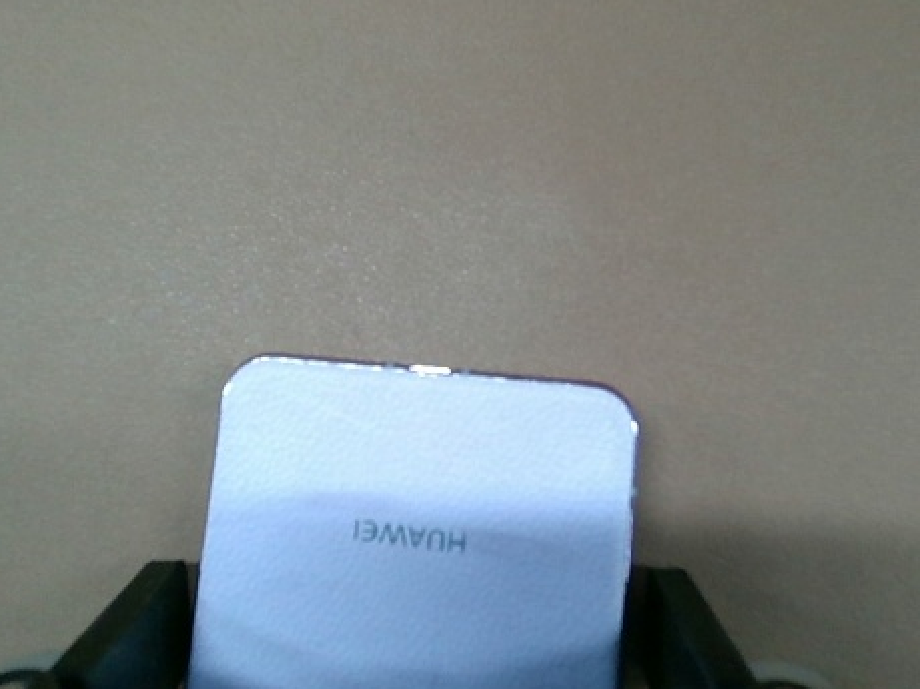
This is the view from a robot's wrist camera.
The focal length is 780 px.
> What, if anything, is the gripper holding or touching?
It seems to be holding a flat, pale, round-cornered device marked HUAWEI between its two dark fingers.
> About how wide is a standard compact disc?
A standard compact disc is about 12 centimetres across.
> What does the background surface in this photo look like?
It is a plain, smooth brownish-grey surface with a slight sheen.
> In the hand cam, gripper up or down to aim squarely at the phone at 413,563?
up
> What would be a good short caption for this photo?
Pale Huawei device between dark gripper fingers
